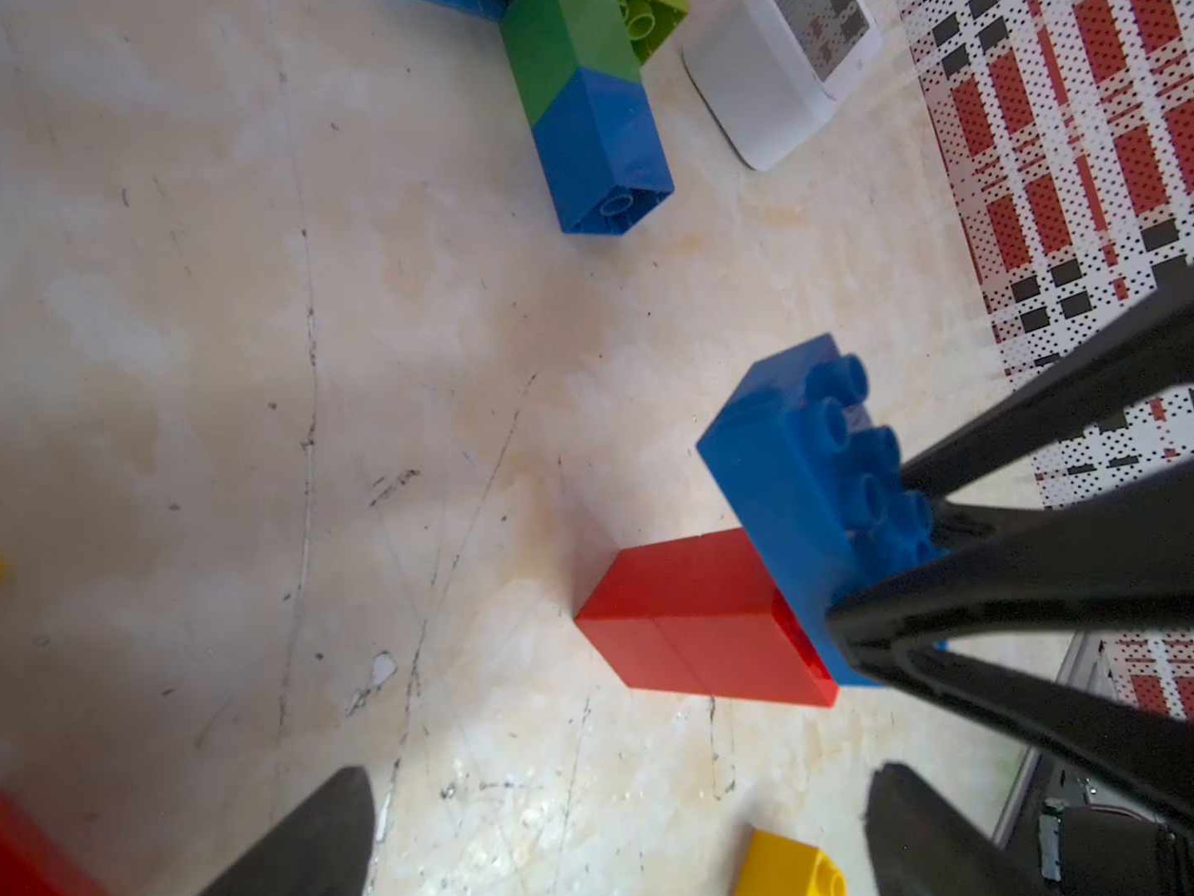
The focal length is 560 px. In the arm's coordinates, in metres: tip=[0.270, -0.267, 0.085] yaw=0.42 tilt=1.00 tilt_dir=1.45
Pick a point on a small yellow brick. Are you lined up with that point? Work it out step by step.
Small yellow brick: pixel (791, 883)
Going straight down, the gripper lands at: (447, 759)
Error right in the picture ≈ 0.119 m
Error up in the picture ≈ -0.042 m
Picture right, in the arm's axes = (cos(yaw), sin(yaw)) = (cos(0.42), sin(0.42)) = (0.913, 0.408)
Picture up, in the arm's axes = (-sin(yaw), cos(yaw)) = (-0.408, 0.913)
Move = error right × picture right + error up × picture up = 0.119 × (0.913, 0.408) + (-0.042) × (-0.408, 0.913) = (0.126, 0.010) m
New position = tip + move = (0.270, -0.267) + (0.126, 0.010) = (0.396, -0.257) m
Length of the move = √(0.126² + 0.010²) = 0.126 m
Lined up (within 0.02 m)? 0.126 ≥ 0.02, so no
